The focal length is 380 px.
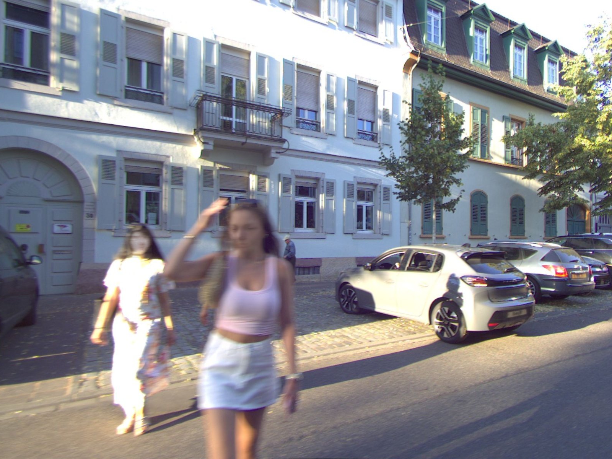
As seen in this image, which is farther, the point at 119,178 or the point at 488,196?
the point at 488,196

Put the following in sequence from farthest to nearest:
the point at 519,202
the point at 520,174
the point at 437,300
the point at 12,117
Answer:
the point at 519,202 → the point at 520,174 → the point at 12,117 → the point at 437,300

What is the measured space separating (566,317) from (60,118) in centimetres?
1248

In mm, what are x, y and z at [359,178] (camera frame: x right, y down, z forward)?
(2088, -1895, 14539)

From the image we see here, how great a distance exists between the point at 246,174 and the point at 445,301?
8.45 meters

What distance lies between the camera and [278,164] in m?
12.9

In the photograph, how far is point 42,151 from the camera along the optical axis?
10.0 metres

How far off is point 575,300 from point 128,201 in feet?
40.7

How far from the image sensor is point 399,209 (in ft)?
50.8

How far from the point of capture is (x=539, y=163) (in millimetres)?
17312

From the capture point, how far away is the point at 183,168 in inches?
449

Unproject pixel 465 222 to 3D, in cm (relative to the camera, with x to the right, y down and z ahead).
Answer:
(761, -33, 1754)

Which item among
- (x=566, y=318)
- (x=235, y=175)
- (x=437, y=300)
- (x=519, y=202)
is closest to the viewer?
(x=437, y=300)

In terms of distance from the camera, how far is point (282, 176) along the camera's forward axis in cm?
1292

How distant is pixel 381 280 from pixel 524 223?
16.7 meters

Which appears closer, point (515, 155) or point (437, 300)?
point (437, 300)

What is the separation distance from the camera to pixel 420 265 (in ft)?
22.1

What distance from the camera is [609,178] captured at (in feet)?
53.0

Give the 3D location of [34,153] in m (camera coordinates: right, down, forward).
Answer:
(-6.86, -1.85, 9.96)

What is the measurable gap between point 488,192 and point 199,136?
559 inches

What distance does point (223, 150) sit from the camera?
12.0 meters

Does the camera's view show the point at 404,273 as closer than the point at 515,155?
Yes

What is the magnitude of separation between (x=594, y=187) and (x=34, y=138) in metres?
24.0
